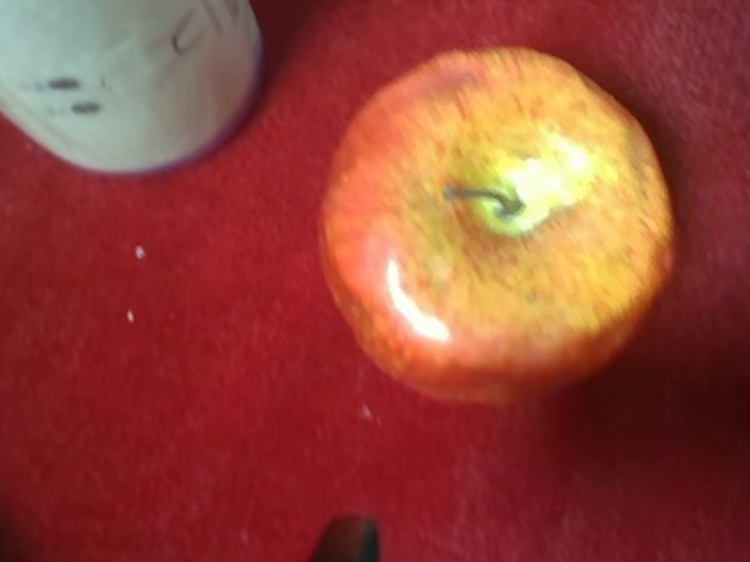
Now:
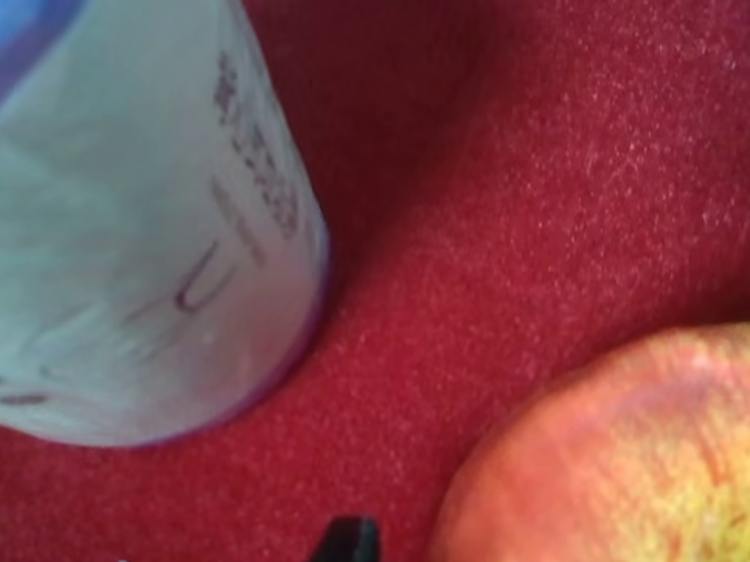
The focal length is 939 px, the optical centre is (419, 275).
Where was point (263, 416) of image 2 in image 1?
[224, 156]
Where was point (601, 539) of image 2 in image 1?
[405, 147]
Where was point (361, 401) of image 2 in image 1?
[288, 145]
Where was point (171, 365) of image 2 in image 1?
[168, 95]
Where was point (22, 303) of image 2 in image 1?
[96, 29]
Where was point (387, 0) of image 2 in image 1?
out of view
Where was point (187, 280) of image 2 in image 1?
[177, 28]
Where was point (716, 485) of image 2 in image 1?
[464, 121]
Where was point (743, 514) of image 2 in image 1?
[478, 136]
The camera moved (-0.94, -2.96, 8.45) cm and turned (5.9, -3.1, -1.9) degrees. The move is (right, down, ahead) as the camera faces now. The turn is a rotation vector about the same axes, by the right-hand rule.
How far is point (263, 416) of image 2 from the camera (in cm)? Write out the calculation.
Match in image 1: (224, 156)
Lens distortion: small
Without the rotation = (224, 156) rotated by (-5.9, 3.1, 1.9) degrees = (280, 249)
Disparity in y = 249 - 416 = -167 px
Pixels from centre = 249 - 275 = -26 px
Depth = (focal length * move down - pixels from centre * move ahead) / disparity = (939 * (-2.96) - (-26) * 8.45) / (-167) = (-2779.44 - (-219.7)) / (-167) = -2559.74 / (-167) = 15.3 cm
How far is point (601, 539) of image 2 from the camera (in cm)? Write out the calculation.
Match in image 1: (405, 147)
Lens distortion: small
Without the rotation = (405, 147) rotated by (-5.9, 3.1, 1.9) degrees = (458, 245)
Disparity in y = 245 - 539 = -294 px
Pixels from centre = 245 - 275 = -30 px
Depth = (focal length * move down - pixels from centre * move ahead) / disparity = (939 * (-2.96) - (-30) * 8.45) / (-294) = (-2779.44 - (-253.5)) / (-294) = -2525.94 / (-294) = 8.6 cm
